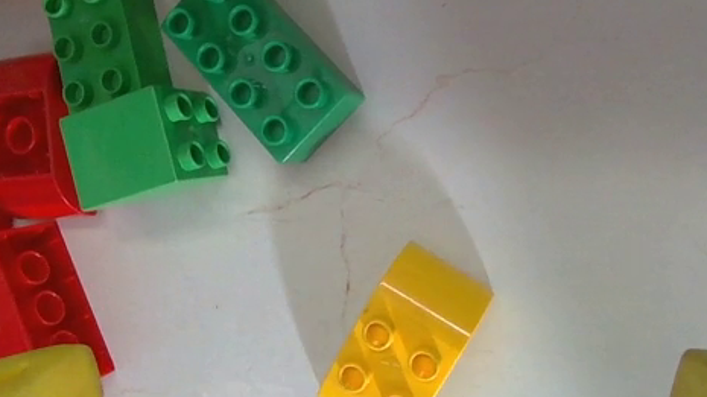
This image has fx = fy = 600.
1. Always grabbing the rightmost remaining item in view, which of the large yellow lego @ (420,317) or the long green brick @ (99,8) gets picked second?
the long green brick
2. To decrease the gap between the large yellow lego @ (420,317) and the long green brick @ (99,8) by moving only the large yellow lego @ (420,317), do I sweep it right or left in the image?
left
